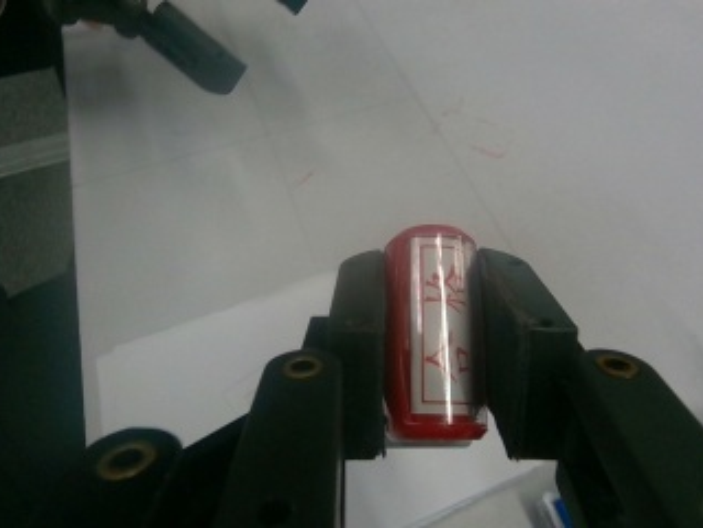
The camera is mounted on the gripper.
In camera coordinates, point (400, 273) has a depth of 10 centimeters.
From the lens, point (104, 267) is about 23 centimeters away.
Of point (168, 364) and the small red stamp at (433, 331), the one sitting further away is point (168, 364).
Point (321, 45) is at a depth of 31 centimeters.
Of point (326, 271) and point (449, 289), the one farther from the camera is point (326, 271).
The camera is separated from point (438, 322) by 9 centimeters.
